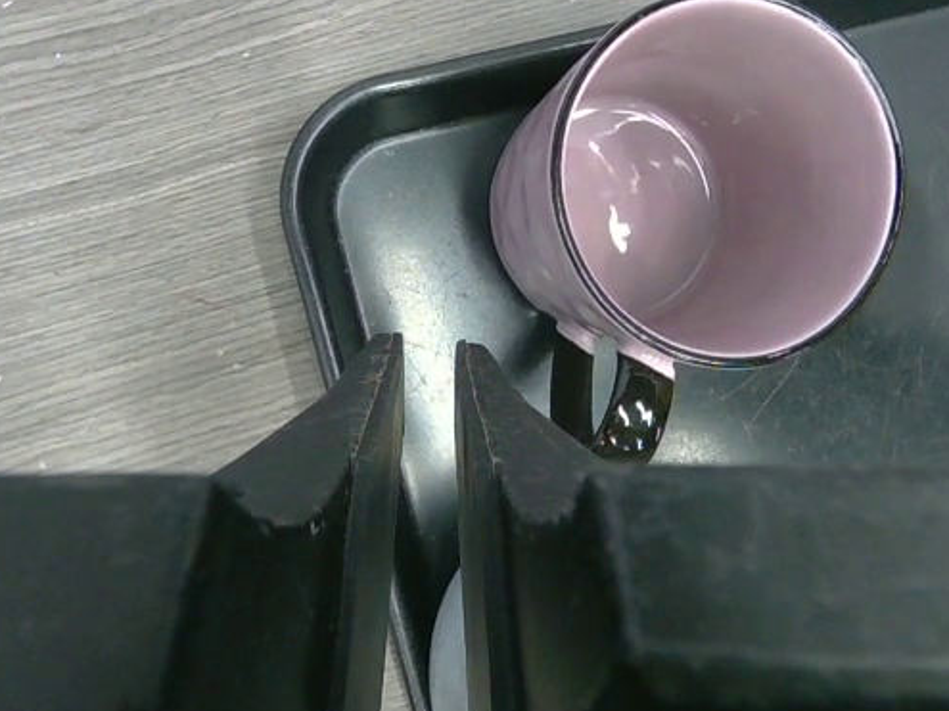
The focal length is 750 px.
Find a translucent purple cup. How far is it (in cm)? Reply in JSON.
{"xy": [723, 171], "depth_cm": 24.5}
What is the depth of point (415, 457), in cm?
24.7
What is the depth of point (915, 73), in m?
0.276
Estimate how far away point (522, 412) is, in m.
0.102
